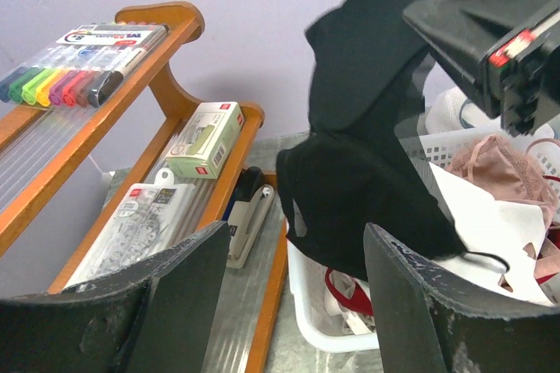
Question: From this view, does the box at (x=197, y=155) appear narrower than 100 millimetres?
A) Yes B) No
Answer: A)

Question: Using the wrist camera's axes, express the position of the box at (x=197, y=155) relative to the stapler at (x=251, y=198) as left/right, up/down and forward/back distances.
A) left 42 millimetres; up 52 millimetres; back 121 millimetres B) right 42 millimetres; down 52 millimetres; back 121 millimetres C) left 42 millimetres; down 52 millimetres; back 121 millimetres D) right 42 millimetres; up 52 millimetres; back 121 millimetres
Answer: A)

